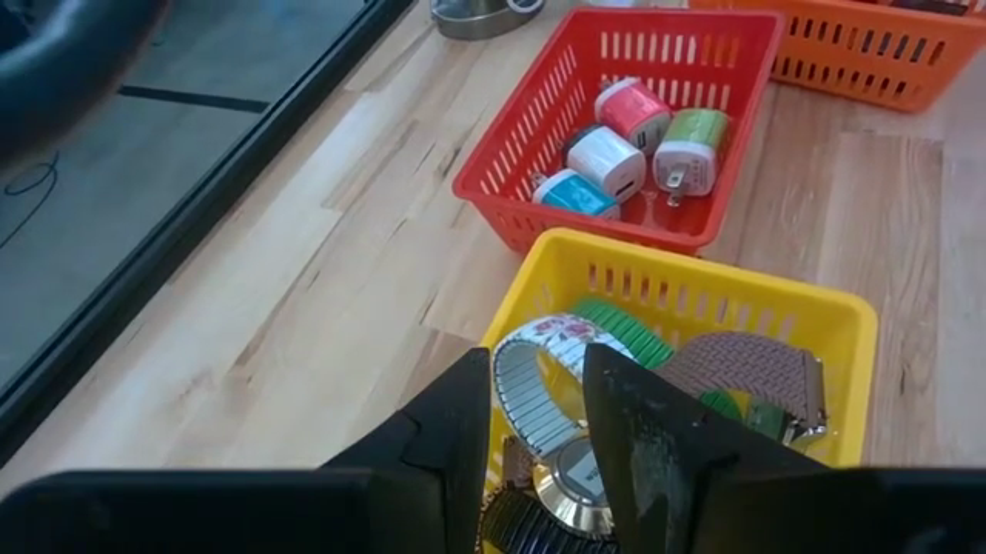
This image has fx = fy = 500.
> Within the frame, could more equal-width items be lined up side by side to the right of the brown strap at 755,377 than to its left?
No
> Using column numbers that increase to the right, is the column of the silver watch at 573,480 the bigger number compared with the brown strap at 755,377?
No
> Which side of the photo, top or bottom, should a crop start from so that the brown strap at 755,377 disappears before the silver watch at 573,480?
Top
